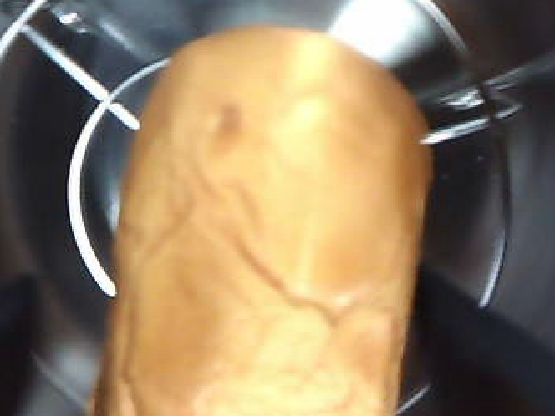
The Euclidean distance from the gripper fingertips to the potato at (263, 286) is 2.5cm.
